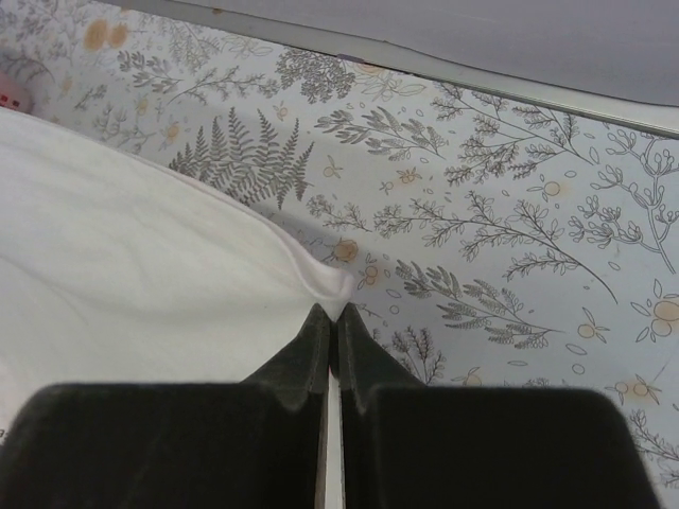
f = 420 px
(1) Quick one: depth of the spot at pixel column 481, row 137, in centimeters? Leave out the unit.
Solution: 28.5
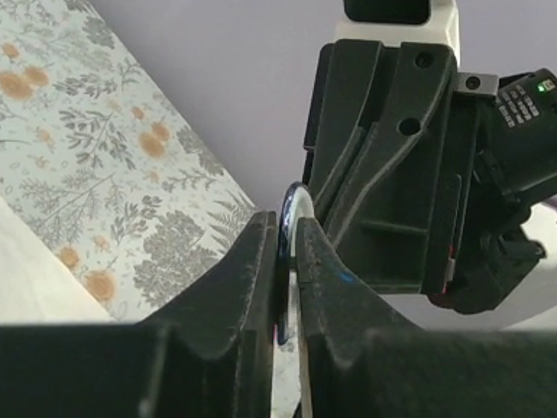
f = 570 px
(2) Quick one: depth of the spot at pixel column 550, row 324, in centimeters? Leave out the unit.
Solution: 53.3
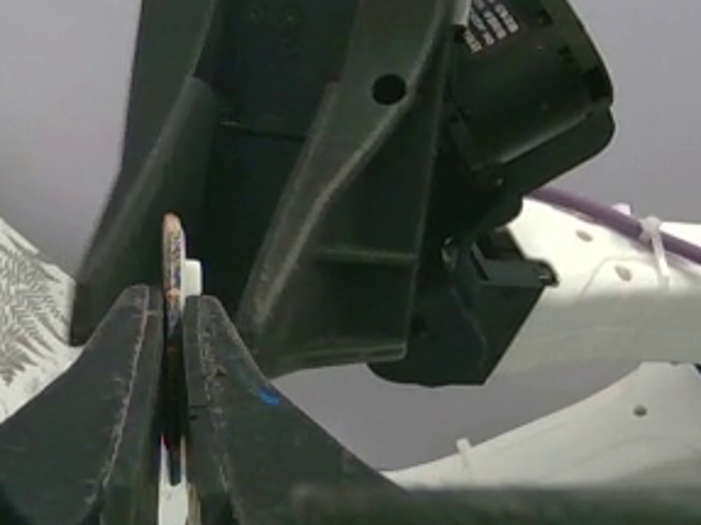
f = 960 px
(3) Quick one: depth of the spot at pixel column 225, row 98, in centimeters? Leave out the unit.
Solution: 24.7
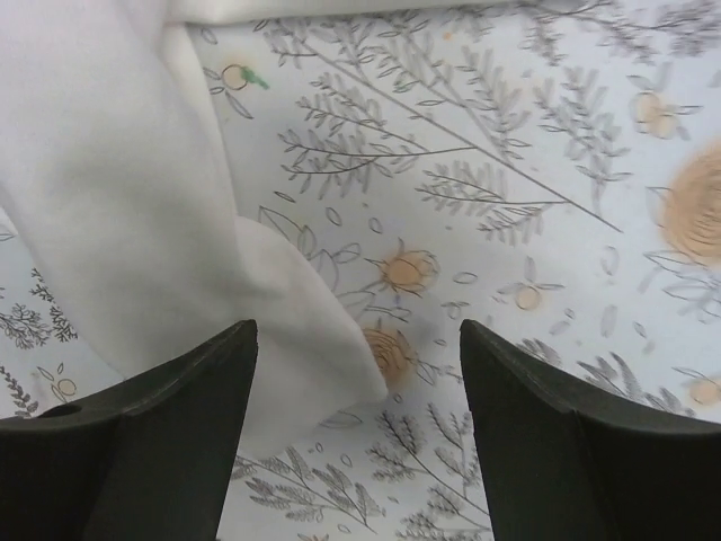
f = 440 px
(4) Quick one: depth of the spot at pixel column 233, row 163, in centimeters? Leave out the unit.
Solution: 15.5
